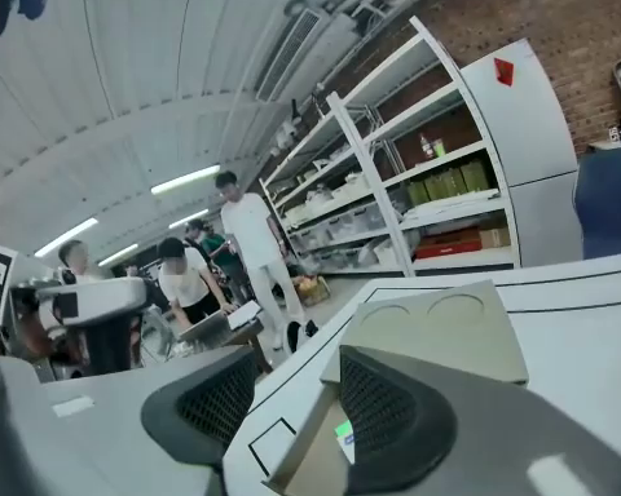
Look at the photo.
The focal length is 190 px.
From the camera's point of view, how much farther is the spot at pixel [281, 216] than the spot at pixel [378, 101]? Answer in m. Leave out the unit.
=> 1.62
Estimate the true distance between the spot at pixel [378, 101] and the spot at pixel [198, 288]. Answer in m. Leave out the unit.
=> 2.71
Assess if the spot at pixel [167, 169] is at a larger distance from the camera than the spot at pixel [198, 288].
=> yes
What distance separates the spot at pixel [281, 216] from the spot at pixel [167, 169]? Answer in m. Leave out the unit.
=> 2.30
